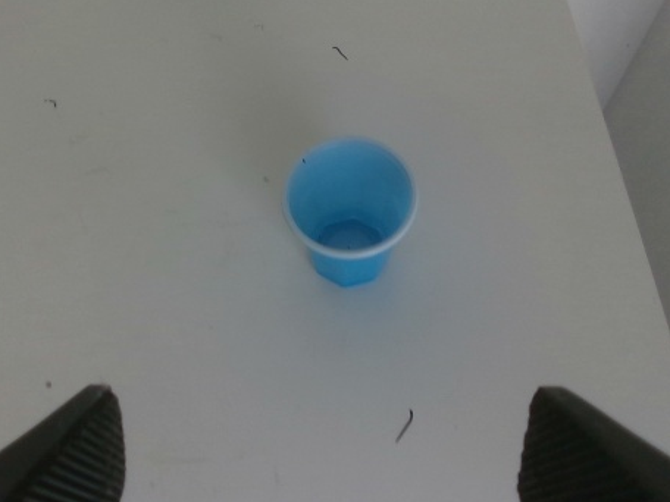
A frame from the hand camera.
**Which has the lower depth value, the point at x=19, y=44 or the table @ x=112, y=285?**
The table @ x=112, y=285

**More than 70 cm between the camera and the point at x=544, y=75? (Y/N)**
N

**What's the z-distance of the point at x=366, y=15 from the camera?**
Approximately 51.5 cm

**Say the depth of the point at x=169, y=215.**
Approximately 45.1 cm

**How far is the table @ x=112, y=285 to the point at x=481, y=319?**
Approximately 23.8 cm

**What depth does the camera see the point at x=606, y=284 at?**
Approximately 42.4 cm

